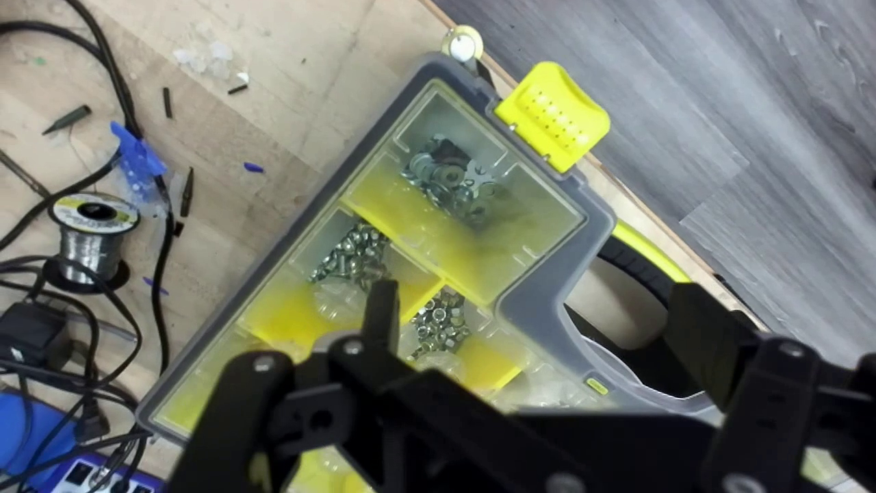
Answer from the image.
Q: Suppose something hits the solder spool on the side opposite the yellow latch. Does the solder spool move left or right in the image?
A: right
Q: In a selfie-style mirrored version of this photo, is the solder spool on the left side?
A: no
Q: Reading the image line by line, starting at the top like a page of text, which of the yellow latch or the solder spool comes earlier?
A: the yellow latch
